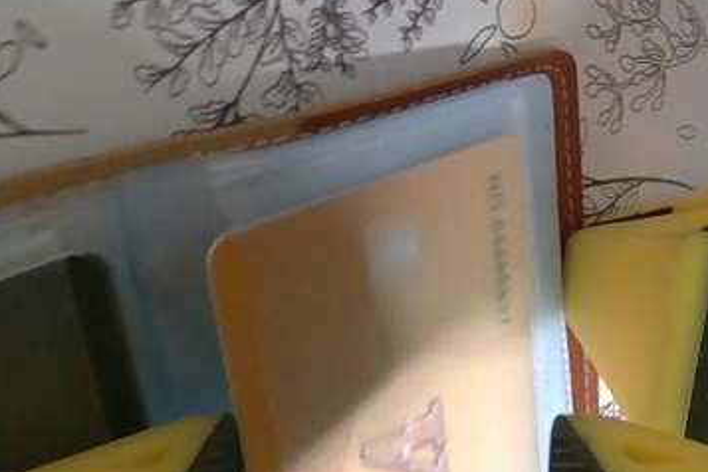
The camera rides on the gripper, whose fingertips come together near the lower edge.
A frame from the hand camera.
**Distance, please: fingertips to the orange card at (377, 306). Report lengths in centimeters. No need to be exact. Digits only.**
2

